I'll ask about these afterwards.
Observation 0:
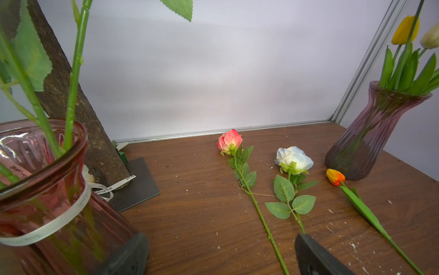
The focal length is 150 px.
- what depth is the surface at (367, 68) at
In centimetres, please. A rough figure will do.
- Around 60 cm
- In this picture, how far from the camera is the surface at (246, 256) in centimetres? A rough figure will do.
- Around 26 cm
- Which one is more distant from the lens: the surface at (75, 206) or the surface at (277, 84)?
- The surface at (277, 84)
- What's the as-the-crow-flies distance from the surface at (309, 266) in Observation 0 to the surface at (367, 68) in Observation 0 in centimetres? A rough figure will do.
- Around 83 cm
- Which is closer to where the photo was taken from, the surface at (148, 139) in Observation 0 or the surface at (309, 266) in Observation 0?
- The surface at (309, 266) in Observation 0
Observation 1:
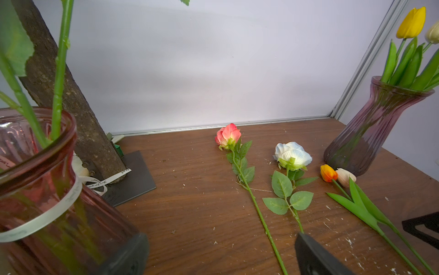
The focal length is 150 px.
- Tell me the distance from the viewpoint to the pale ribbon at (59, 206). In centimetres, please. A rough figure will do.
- Around 12 cm
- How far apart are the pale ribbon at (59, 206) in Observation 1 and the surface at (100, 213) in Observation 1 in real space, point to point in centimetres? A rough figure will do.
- Around 5 cm
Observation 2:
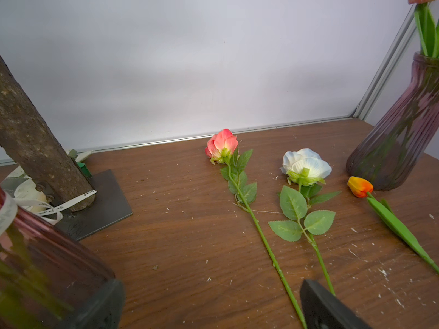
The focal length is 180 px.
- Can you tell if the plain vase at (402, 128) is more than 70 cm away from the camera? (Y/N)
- N
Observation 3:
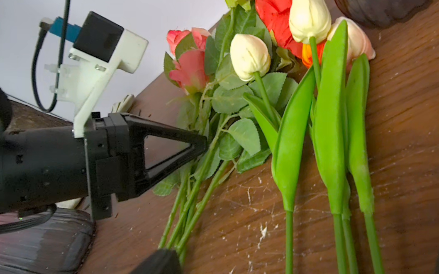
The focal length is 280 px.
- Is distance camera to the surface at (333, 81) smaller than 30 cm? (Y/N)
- Y
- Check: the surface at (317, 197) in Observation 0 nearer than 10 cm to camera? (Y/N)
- N
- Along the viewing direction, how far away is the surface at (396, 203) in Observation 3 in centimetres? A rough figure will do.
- Around 15 cm
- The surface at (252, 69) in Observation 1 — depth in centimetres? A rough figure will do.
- Around 51 cm
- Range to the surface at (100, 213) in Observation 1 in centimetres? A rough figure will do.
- Around 16 cm
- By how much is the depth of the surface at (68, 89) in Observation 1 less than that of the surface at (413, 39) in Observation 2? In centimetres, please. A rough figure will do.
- 37 cm
